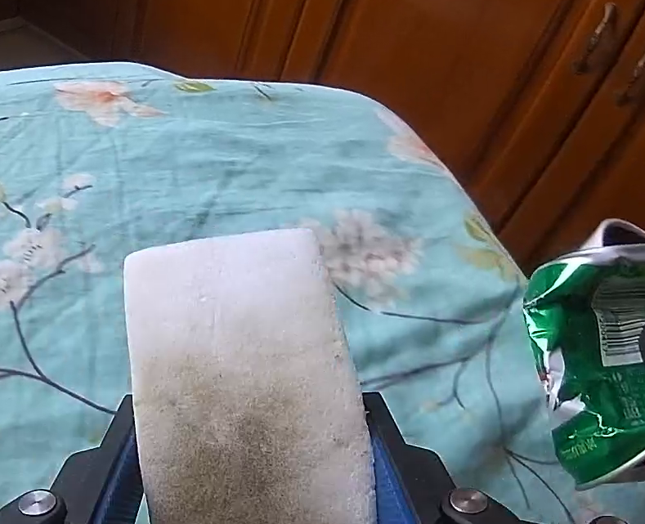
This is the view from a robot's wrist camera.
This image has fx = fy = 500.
Is point (474, 283) more than 60 centimetres from where the picture was taken? Answer in JSON. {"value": false}
Point (269, 122) or point (629, 159), farther from camera? Answer in JSON. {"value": "point (629, 159)"}
Estimate how far from the lens point (75, 518) is. Report lengths in cm. Answer in JSON. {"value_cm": 6.8}
Along the viewing direction, how far away is point (485, 148)? Report lengths in cm. Answer in JSON. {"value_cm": 71.5}
closer to camera: point (23, 371) or point (77, 237)? Answer in JSON. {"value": "point (23, 371)"}
Based on this photo, what's the distance between point (75, 518) and point (77, 237)? Report lengths in cm. Answer in JSON. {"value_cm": 15.1}
